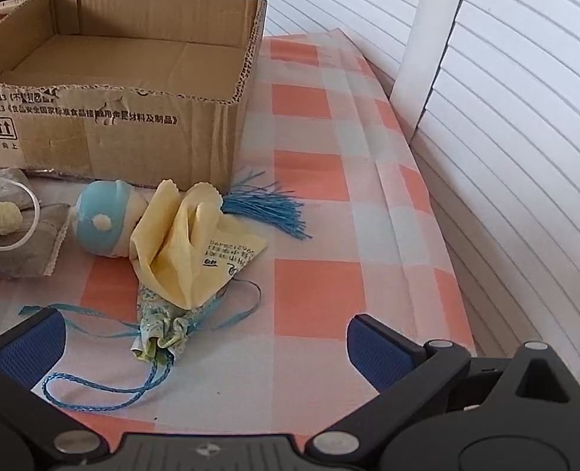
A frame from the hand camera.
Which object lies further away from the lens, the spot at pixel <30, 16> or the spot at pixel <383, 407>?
the spot at pixel <30, 16>

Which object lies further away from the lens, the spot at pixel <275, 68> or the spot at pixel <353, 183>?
the spot at pixel <275, 68>

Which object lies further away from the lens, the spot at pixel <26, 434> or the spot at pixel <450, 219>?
the spot at pixel <450, 219>

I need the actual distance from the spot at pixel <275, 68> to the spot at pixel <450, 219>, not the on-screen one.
~24.5 centimeters

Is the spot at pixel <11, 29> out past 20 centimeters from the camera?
yes

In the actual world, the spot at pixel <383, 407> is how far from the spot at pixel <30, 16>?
~49.2 centimeters

